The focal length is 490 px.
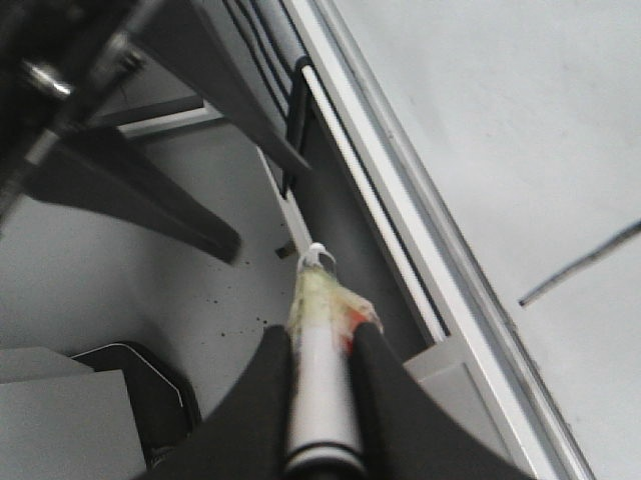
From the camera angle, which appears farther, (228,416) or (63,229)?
(63,229)

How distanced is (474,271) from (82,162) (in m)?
0.230

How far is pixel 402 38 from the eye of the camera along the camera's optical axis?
0.309 meters

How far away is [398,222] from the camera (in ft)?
1.253

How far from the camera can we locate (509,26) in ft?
0.730

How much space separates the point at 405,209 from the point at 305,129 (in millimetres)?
262

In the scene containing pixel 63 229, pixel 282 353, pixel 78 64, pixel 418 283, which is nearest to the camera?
pixel 282 353

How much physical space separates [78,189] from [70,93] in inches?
1.26

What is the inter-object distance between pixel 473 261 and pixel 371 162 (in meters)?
0.130

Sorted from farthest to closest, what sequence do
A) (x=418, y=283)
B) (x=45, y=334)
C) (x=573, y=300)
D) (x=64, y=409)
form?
(x=45, y=334)
(x=64, y=409)
(x=418, y=283)
(x=573, y=300)

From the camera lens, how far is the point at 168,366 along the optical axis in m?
1.079

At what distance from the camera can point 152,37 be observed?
0.160 metres

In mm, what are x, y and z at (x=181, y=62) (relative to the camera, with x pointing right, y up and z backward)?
(-47, 55, -163)

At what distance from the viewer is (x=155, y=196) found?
172 millimetres

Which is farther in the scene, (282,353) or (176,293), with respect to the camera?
(176,293)

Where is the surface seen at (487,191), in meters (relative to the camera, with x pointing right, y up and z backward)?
(0.090, 0.021, -0.273)

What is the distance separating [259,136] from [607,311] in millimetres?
169

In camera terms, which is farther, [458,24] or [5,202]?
[458,24]

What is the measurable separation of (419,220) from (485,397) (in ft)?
0.428

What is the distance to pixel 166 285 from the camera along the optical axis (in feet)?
3.806

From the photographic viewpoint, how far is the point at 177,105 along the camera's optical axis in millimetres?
1257

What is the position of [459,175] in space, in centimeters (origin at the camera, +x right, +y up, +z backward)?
(8.0, 3.2, -29.3)

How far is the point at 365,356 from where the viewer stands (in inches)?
3.71
